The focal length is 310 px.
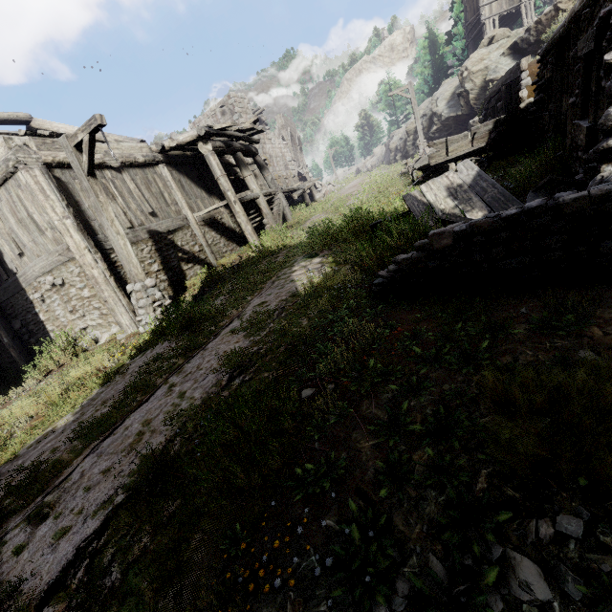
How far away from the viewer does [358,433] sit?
2.60 meters

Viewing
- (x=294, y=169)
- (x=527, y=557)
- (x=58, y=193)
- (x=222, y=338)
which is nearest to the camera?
(x=527, y=557)

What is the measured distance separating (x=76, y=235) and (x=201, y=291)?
341 cm

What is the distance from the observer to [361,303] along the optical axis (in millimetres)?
4734

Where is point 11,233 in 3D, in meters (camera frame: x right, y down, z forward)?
(-8.32, -2.04, 8.66)

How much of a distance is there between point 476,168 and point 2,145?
1131 cm

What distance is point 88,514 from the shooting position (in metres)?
2.71

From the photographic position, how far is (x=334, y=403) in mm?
3037

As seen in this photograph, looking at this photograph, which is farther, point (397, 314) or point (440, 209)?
point (440, 209)

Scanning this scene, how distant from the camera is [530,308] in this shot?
3.20m

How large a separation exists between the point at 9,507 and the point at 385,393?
4233 mm

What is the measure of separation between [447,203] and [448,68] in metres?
51.2

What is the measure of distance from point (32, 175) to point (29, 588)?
9.06 meters

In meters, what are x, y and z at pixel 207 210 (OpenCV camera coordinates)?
(-4.05, -3.89, 12.51)

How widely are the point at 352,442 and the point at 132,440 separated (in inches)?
104

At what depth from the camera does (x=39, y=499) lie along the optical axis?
326 cm

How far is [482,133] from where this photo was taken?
1032 centimetres

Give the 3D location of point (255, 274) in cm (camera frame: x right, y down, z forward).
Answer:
(-139, -86, 848)

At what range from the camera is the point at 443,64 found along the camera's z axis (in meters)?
40.5

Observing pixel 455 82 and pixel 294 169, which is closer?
pixel 455 82

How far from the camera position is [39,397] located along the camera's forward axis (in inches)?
260

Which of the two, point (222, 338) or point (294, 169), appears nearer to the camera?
point (222, 338)

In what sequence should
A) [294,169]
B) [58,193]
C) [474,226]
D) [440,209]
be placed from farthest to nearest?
[294,169] > [58,193] > [440,209] > [474,226]
